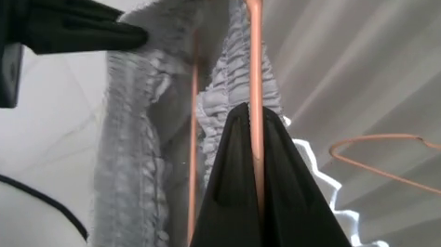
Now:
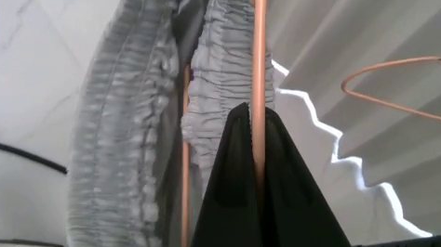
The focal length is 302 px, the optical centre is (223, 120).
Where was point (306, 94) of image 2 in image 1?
[307, 143]
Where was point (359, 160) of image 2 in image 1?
[356, 214]
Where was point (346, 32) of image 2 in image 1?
[345, 90]
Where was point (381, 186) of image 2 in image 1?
[377, 244]
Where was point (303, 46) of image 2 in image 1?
[304, 99]
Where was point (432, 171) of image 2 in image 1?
[429, 233]
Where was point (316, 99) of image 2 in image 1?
[317, 150]
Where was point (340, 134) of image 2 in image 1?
[339, 186]
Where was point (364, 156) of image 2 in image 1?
[360, 210]
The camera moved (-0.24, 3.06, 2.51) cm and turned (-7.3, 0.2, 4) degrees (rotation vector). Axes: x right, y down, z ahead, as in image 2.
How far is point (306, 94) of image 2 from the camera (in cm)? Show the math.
Same point in image 1: (307, 143)
Lens distortion: small
Corrected for the turn = (307, 143) rotated by (7.3, -0.2, -4) degrees = (306, 99)
Parallax in y = 99 - 94 = 5 px, too small to triangulate
Estimated depth ≈ 142.9 cm
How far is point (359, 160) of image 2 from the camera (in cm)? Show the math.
Same point in image 1: (356, 214)
Lens distortion: small
Corrected for the turn = (356, 214) rotated by (7.3, -0.2, -4) degrees = (356, 164)
Parallax in y = 164 - 160 = 4 px, too small to triangulate
Estimated depth ≈ 131.4 cm
